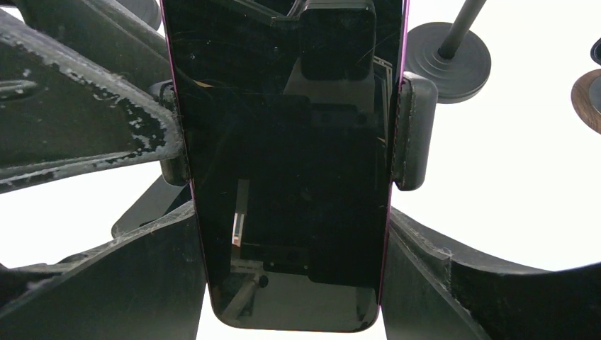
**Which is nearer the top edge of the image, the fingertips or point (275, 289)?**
The fingertips are closer to the top edge than point (275, 289).

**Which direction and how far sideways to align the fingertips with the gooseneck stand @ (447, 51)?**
Close to 17.3 cm right.

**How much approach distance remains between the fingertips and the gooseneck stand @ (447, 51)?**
Roughly 24.5 cm.

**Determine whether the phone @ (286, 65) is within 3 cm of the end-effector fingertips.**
Nope

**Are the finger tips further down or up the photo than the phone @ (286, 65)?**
In the photo, the finger tips appear further down.

